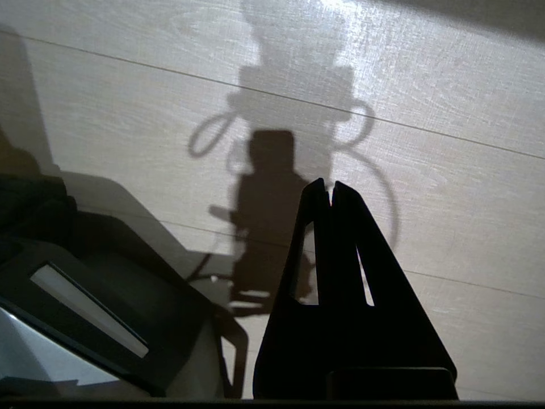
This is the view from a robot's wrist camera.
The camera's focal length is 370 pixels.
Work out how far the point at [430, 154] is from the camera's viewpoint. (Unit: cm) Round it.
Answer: 44 cm
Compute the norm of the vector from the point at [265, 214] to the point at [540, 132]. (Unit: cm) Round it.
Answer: 36 cm
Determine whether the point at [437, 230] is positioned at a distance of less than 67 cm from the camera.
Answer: Yes
